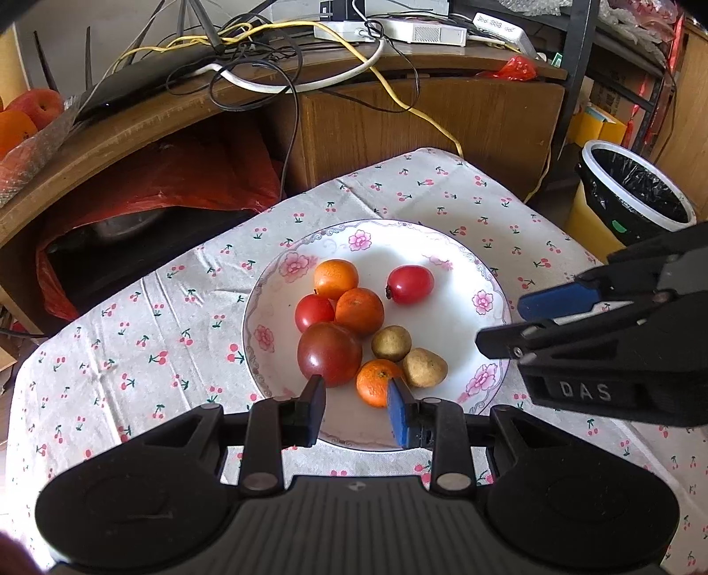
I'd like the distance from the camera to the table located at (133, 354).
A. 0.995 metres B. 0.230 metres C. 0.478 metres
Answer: B
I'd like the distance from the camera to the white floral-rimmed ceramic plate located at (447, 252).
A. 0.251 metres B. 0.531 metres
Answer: A
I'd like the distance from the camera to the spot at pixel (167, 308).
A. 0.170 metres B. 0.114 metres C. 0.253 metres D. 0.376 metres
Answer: C
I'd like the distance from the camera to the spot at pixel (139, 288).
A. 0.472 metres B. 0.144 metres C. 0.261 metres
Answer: C
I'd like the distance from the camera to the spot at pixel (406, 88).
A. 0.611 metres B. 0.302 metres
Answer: B
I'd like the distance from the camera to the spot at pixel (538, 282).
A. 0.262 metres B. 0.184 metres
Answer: A
